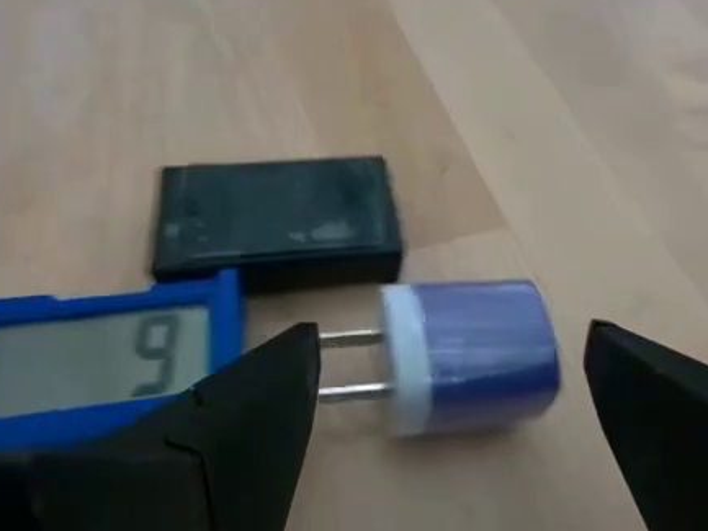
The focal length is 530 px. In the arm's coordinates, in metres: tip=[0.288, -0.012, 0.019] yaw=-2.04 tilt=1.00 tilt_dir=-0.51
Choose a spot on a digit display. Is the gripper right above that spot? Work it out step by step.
Digit display: at (108, 358)
Going straight down, the gripper lands at: (451, 341)
Offset right in the image ~ -0.073 m
Offset up in the image ~ -0.002 m
Image right, in the arm's axes = (cos(yaw), sin(yaw)) = (cos(-2.04), sin(-2.04)) = (-0.452, -0.892)
Image up, in the arm's axes = (-sin(yaw), cos(yaw)) = (0.892, -0.452)
Move = offset right * image right + offset up * image up = -0.073 * (-0.452, -0.892) + (-0.002) * (0.892, -0.452) = (0.031, 0.066) m
Goal = tip + move = (0.288, -0.012) + (0.031, 0.066) = (0.319, 0.054) m
Length of the move = sqrt(0.031**2 + 0.066**2) = 0.073 m
Lined up (within 0.02 m)? 0.073 >= 0.02, so no
